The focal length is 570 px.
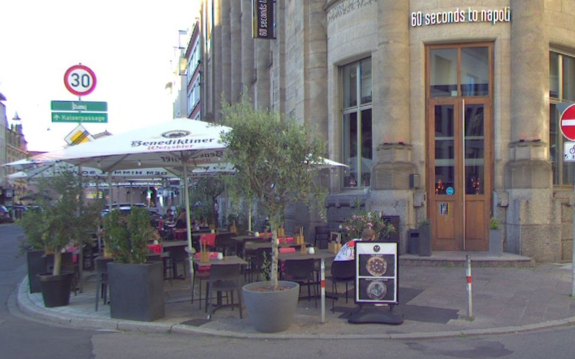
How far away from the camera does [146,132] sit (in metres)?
9.29

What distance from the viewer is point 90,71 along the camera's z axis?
36.9 ft

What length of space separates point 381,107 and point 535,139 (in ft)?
12.5

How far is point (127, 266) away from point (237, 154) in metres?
2.51

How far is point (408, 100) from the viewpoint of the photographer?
558 inches

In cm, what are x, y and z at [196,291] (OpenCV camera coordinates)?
(-155, 189, 1000)

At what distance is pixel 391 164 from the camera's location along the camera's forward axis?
546 inches

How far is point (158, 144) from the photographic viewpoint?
340 inches

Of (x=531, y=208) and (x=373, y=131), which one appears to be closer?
(x=531, y=208)

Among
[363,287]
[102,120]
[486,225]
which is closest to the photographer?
[363,287]

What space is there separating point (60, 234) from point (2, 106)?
83810 millimetres

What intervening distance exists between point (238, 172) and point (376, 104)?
26.8 ft

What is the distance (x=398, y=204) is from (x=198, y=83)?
37369 millimetres

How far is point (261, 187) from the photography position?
24.7 feet

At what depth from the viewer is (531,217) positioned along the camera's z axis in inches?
506

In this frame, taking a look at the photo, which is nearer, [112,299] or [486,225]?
[112,299]

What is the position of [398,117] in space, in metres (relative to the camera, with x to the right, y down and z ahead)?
(2.80, -1.49, 13.98)

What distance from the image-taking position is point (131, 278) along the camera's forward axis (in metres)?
8.25

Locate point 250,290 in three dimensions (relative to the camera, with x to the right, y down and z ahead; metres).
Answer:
(-0.48, 1.41, 7.48)

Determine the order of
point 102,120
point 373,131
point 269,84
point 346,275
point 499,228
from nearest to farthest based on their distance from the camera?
point 346,275 → point 102,120 → point 499,228 → point 373,131 → point 269,84

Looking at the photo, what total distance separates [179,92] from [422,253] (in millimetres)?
61704

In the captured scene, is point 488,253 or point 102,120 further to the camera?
point 488,253

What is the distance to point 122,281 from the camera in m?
8.37
